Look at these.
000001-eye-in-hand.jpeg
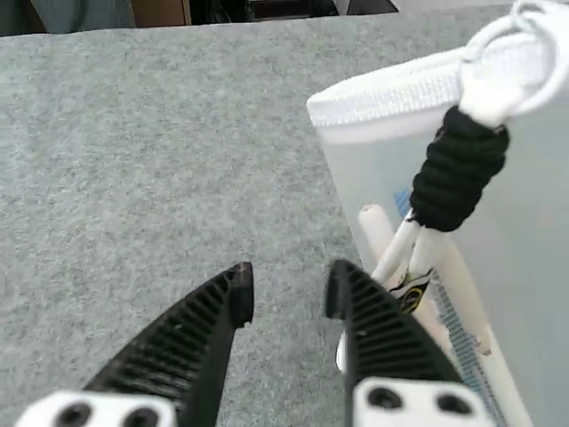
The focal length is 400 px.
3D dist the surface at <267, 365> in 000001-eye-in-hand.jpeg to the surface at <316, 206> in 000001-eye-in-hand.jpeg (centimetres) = 12.6
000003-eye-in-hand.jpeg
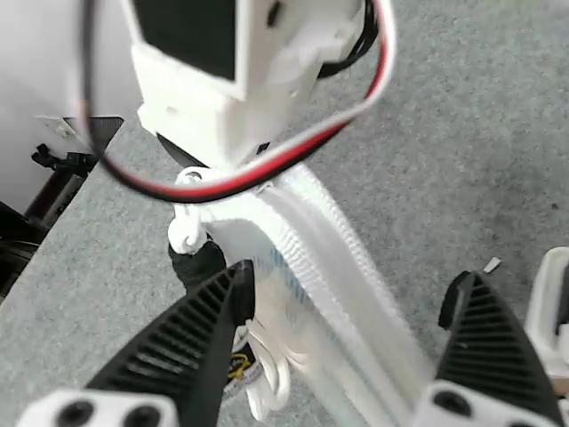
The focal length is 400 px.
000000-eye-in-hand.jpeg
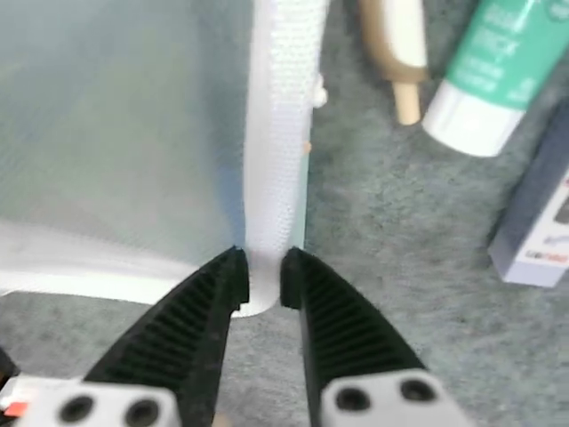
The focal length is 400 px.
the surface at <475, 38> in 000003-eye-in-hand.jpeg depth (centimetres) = 43.5
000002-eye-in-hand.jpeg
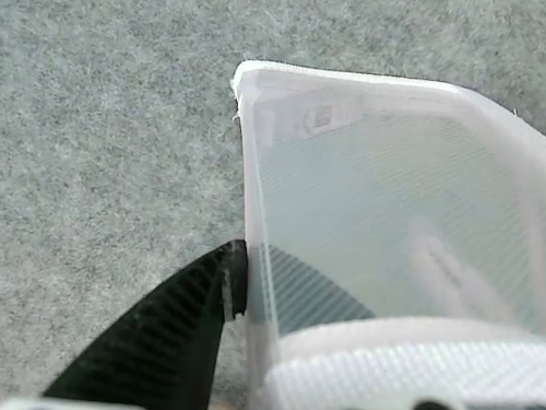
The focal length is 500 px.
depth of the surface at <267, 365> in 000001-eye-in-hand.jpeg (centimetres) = 24.8
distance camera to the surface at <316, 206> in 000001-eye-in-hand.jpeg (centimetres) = 31.8
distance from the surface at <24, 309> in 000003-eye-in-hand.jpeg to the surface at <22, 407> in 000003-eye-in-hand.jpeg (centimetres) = 11.3
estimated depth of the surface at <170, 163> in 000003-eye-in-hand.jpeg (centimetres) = 51.0
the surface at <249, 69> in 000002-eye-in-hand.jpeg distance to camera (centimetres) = 25.7
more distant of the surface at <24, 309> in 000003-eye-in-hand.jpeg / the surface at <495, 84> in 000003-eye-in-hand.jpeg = surface at <24, 309> in 000003-eye-in-hand.jpeg
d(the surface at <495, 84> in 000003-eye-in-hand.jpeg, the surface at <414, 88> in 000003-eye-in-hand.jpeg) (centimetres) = 7.5
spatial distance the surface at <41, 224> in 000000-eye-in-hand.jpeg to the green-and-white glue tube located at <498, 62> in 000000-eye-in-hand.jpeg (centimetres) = 15.4
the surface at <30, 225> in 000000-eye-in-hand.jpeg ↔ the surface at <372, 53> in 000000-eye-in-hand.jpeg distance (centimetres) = 13.4
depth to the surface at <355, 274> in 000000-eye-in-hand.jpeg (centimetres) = 14.4
